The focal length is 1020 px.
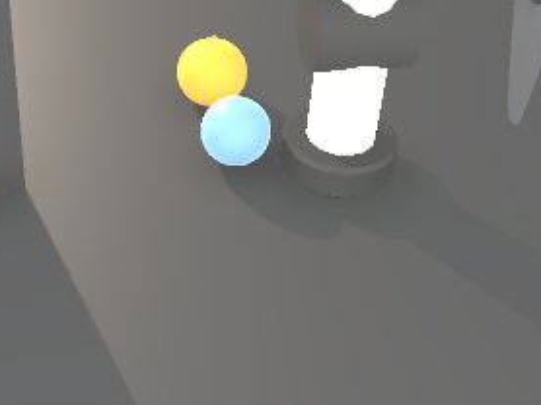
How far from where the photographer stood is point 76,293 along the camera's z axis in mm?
826

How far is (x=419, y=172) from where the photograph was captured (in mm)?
983

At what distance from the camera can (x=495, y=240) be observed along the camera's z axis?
92.0cm

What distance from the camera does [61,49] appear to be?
109.4cm

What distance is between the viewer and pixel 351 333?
0.821 meters

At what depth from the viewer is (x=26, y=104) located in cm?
101.4

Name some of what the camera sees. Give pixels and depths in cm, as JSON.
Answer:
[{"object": "ball", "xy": [236, 131], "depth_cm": 92.2}]

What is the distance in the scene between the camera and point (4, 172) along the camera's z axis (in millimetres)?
890
